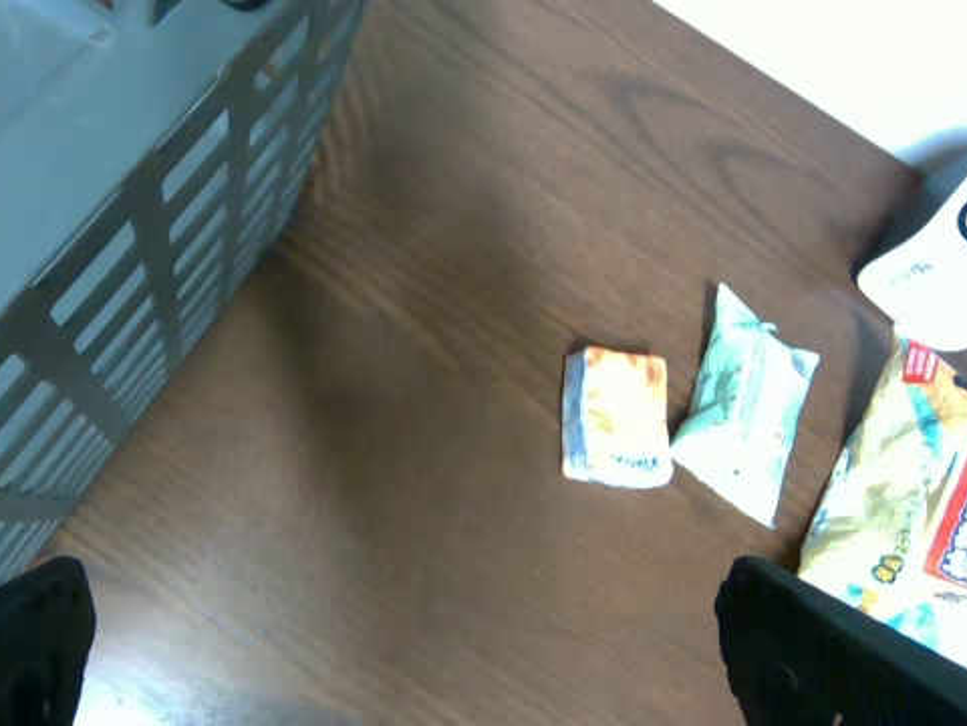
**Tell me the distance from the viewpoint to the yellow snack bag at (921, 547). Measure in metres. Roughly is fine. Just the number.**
0.35

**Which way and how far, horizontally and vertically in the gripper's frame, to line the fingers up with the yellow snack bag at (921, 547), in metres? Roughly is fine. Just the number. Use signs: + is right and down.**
0.28, 0.17

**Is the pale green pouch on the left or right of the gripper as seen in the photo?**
right

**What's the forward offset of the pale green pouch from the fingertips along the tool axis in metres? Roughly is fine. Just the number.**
0.24

